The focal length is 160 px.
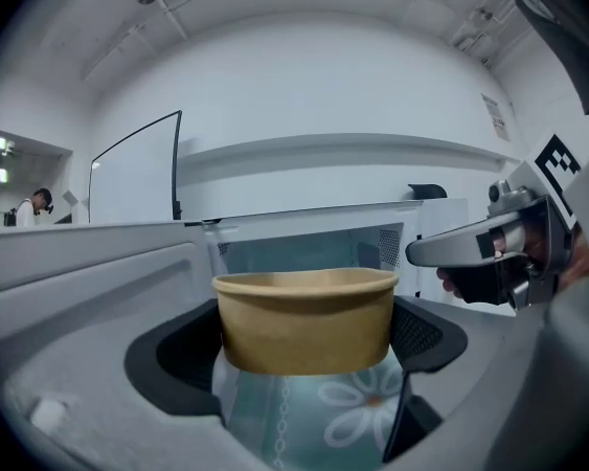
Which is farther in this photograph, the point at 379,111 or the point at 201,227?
the point at 379,111

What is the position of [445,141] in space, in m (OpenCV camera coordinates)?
(1.135, -0.698, 0.772)

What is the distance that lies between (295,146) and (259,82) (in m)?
0.551

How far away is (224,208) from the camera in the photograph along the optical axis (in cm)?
104.5

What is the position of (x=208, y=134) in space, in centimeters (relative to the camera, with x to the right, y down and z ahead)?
(-57.8, -65.3, 86.3)

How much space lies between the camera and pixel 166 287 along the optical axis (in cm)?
12.3

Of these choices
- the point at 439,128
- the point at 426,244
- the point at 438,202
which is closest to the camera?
the point at 426,244

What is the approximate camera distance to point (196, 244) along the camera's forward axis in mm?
168

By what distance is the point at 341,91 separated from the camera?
787 mm

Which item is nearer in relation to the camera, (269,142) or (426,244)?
(426,244)

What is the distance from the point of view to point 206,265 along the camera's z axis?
0.186 metres

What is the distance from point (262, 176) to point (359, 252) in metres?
0.849

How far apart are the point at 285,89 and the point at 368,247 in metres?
1.128

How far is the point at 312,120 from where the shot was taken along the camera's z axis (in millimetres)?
821

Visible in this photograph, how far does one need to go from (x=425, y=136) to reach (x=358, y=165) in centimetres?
55.8

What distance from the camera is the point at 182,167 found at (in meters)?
1.030

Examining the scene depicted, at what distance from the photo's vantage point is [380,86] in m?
0.760

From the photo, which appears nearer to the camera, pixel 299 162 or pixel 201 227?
pixel 201 227

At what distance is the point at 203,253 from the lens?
0.181 m

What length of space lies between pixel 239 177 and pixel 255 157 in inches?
7.03

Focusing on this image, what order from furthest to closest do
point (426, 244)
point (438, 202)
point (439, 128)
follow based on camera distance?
1. point (439, 128)
2. point (438, 202)
3. point (426, 244)

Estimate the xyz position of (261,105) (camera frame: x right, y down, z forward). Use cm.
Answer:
(-23.2, -83.7, 82.8)

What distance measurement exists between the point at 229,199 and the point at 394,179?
46.24 inches
